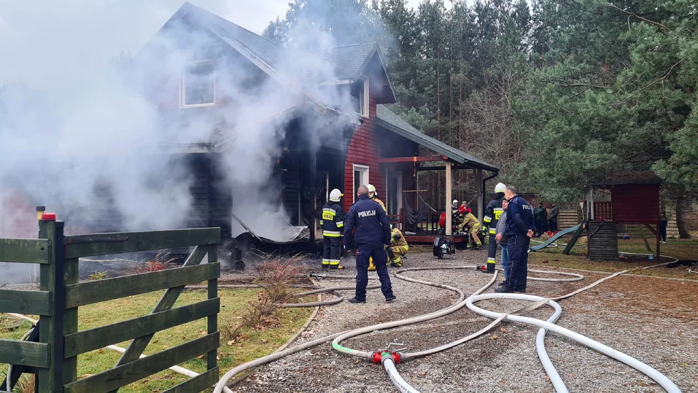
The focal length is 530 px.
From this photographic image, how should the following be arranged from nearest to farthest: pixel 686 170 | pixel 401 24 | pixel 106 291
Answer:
pixel 106 291 → pixel 686 170 → pixel 401 24

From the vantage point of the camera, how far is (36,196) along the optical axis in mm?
10453

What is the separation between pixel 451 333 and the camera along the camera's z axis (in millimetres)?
5566

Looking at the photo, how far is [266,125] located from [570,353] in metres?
7.47

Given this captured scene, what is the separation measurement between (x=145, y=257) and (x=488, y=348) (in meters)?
7.98

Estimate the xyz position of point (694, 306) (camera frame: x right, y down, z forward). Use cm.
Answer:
(472, 150, 717)

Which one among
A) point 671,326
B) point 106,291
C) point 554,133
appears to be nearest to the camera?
point 106,291

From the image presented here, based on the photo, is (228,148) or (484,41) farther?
(484,41)

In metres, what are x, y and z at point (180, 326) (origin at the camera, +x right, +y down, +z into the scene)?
(-1.98, 1.52, 6.16)

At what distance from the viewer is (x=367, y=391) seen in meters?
3.95

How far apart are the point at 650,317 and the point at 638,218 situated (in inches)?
283

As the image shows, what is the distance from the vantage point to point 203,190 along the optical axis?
427 inches

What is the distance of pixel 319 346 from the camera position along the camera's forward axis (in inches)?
200

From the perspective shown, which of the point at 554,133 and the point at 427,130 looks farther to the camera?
the point at 427,130

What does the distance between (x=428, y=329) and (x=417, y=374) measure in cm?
148

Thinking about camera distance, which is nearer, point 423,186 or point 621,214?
point 621,214

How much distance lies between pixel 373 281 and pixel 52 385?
6.75 m

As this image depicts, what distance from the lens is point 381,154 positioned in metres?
18.2

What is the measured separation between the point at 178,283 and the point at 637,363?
11.9 feet

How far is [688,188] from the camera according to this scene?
373 inches

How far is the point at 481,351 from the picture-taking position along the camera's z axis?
4934 mm

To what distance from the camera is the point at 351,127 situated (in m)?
14.1

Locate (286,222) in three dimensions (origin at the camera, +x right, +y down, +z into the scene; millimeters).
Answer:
(-1652, 676, 13883)
